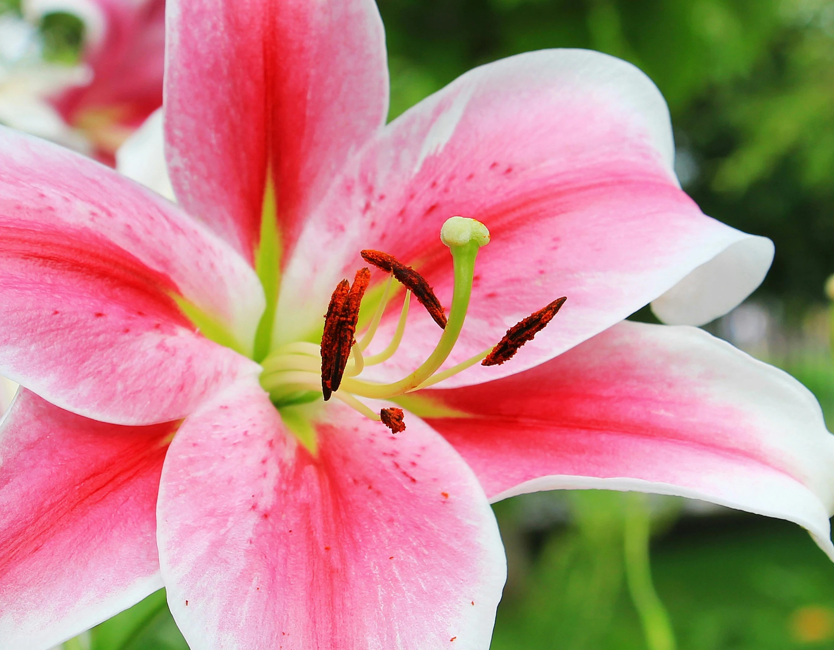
Q1. gripper aperture needed for the pink petal with white edge located at [535, 210]? I need it in meters.
A1. about 0.054 m

Q2. Give the depth of the white stigma relative to the camera. I need it in meters.
A2. about 0.202 m

